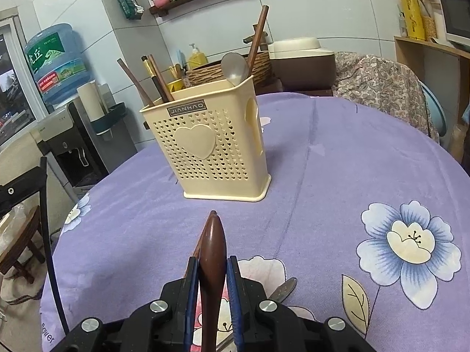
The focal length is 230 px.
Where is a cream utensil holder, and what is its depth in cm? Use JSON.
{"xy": [208, 134], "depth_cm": 25.3}
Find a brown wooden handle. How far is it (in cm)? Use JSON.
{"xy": [212, 251], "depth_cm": 12.0}
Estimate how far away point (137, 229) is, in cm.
33.0
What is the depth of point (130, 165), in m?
0.535
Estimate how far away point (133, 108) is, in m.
0.958
